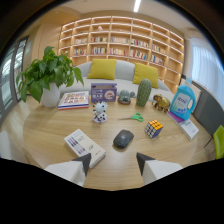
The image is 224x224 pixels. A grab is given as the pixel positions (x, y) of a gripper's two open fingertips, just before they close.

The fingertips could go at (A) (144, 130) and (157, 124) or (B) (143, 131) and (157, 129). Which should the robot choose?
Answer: A

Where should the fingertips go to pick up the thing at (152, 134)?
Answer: [[145, 125], [162, 133]]

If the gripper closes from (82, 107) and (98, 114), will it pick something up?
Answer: No

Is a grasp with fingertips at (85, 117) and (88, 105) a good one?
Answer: No

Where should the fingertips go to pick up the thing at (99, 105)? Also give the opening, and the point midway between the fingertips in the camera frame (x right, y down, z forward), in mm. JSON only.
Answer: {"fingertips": [[91, 109], [109, 109]], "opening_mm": 80, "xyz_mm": [-49, -15, 375]}

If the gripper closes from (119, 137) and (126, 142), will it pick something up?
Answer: No

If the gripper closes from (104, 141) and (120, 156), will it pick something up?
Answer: No

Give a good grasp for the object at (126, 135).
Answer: [[115, 134], [131, 144]]

